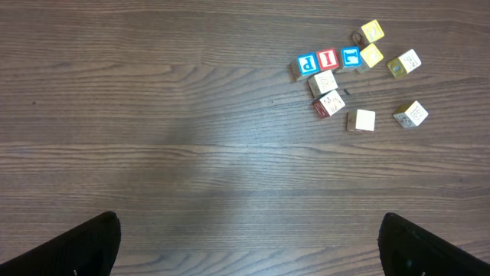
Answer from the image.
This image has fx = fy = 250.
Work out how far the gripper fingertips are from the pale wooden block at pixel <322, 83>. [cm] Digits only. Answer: 32.7
